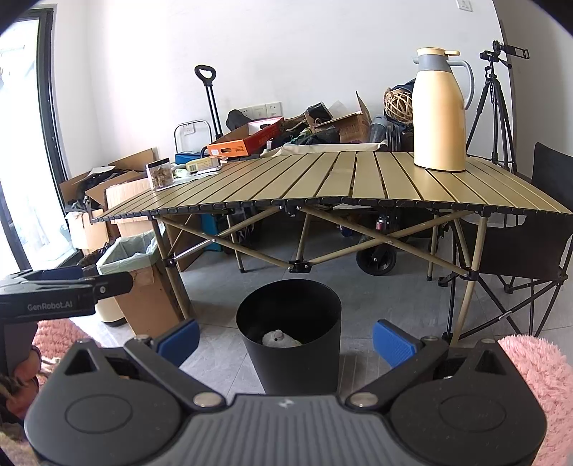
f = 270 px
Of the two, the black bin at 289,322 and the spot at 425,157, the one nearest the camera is the spot at 425,157.
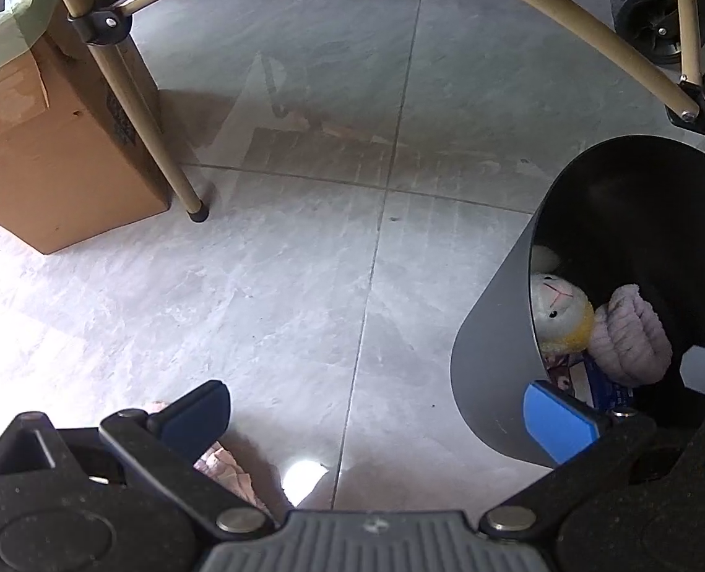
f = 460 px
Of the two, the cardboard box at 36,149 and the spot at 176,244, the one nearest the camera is the cardboard box at 36,149.
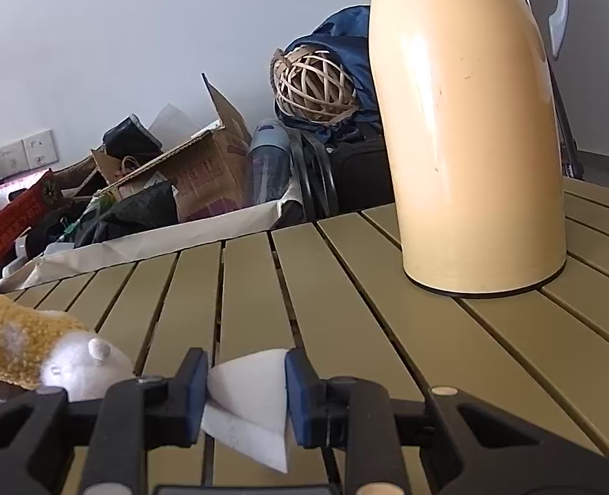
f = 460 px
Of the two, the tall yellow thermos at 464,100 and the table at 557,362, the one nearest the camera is the table.
